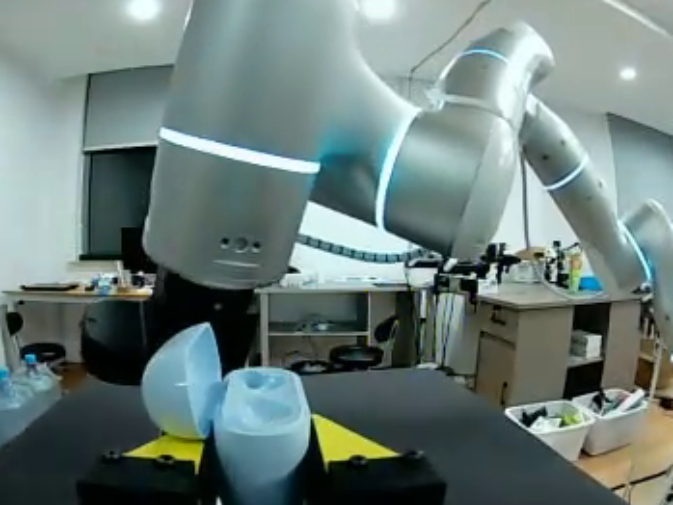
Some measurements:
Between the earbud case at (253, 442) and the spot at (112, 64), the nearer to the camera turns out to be the earbud case at (253, 442).
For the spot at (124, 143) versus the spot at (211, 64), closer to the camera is the spot at (211, 64).
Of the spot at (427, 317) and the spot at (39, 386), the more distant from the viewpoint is the spot at (427, 317).
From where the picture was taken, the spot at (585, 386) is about 6.5 ft away.
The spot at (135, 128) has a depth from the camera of 9.3 ft.
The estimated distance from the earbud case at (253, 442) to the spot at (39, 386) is 6.1 ft.
